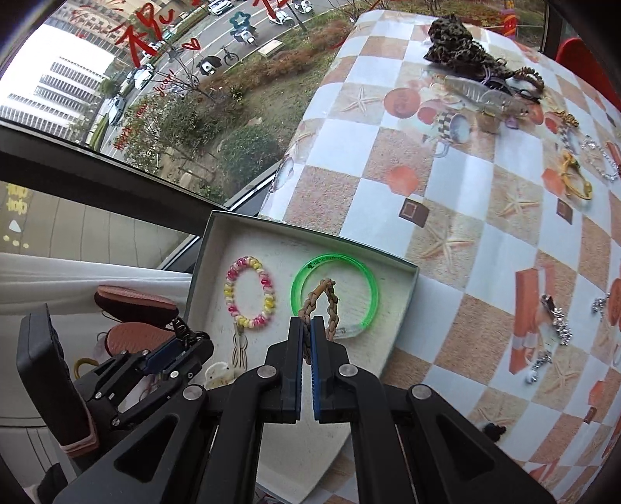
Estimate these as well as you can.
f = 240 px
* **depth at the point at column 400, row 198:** 0.200 m
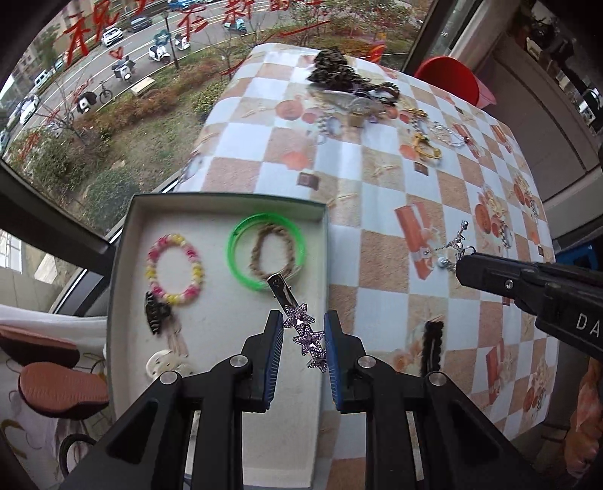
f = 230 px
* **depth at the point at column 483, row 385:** 0.221 m
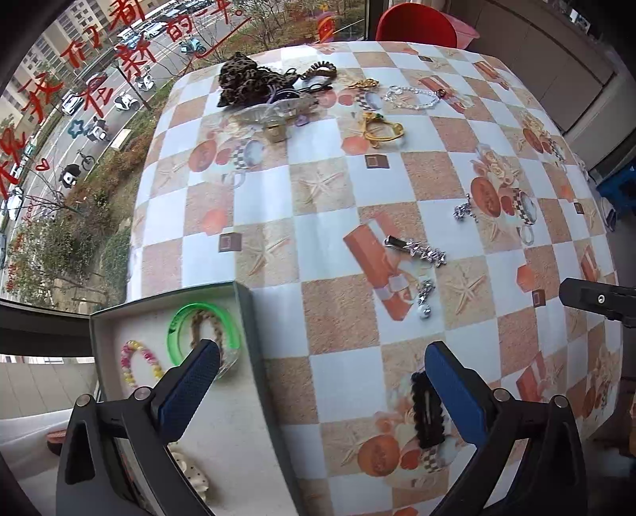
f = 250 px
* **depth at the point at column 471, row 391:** 0.064 m
